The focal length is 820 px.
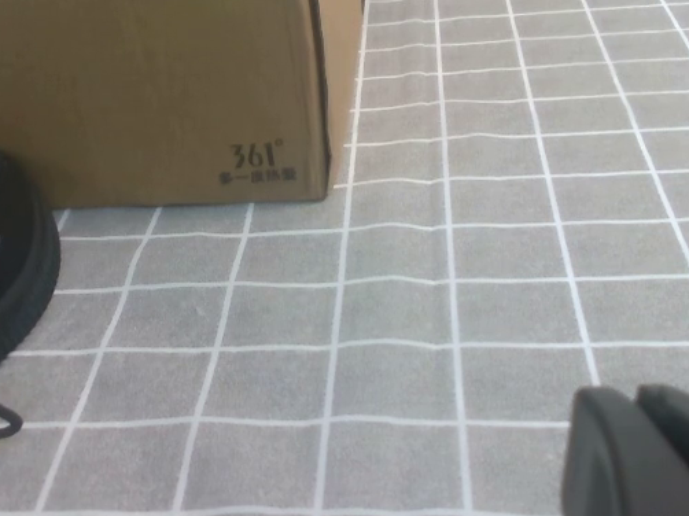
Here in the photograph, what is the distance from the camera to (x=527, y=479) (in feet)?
0.895

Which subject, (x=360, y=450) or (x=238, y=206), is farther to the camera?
(x=238, y=206)

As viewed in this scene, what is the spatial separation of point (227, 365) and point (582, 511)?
0.227 meters

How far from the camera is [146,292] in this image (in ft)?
1.192

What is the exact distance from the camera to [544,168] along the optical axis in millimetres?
420

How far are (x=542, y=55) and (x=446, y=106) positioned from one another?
0.272 ft

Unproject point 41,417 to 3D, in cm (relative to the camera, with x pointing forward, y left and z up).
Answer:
(30.9, 11.5, -6.1)

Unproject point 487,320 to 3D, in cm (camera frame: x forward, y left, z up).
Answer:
(33.5, -5.8, -2.5)

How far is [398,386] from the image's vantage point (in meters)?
0.309

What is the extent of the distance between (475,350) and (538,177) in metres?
0.127

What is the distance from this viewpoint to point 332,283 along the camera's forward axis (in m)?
0.360

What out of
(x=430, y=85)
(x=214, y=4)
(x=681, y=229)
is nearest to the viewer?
(x=214, y=4)

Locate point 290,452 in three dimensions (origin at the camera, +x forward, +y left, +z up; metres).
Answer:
(0.288, 0.019, -0.068)

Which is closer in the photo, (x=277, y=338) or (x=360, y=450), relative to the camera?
(x=360, y=450)

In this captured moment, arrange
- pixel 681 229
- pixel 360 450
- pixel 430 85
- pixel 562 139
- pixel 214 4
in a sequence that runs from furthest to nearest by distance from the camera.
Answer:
pixel 430 85 > pixel 562 139 > pixel 681 229 > pixel 214 4 > pixel 360 450

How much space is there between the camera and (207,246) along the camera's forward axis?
387 mm

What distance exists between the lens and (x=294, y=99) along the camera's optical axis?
365 mm

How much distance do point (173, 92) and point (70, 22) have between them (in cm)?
4.9

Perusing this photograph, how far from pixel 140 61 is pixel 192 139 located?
44mm

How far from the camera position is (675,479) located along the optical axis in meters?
0.089

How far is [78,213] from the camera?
0.416m

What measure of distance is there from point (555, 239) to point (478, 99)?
0.137 meters

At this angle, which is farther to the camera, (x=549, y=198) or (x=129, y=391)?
(x=549, y=198)
